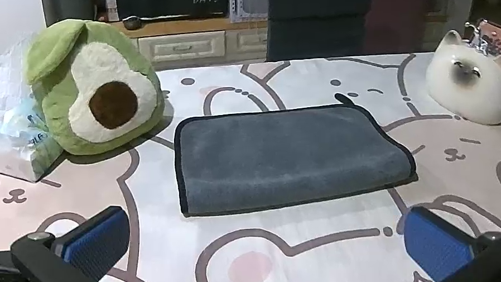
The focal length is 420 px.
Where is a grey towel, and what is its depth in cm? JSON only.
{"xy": [290, 158], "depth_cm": 54.7}
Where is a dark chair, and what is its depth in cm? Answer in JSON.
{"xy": [318, 2], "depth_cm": 139.1}
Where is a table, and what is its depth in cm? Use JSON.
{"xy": [212, 270], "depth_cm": 41.1}
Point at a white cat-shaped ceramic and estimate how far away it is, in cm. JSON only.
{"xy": [475, 86], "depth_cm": 62.2}
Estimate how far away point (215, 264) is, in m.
0.418
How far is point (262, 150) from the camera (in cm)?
56.3
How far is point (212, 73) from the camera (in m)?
0.755
